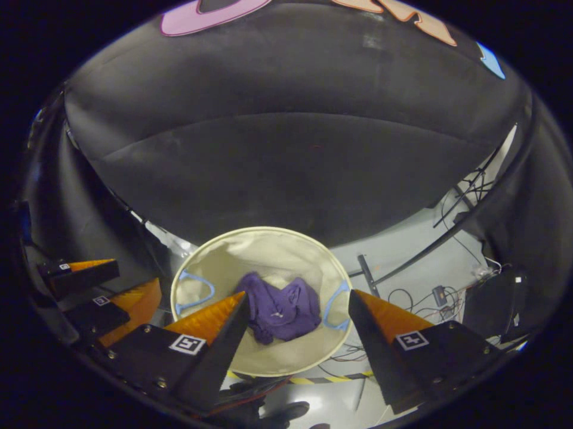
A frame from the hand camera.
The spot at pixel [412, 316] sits 0.090 m from the camera.
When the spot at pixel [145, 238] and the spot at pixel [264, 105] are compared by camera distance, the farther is the spot at pixel [145, 238].
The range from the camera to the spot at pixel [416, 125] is 0.336 m.
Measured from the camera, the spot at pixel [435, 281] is 0.746 m away.
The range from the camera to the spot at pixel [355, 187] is 0.533 m.
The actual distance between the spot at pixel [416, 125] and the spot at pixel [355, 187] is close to 0.278 m.
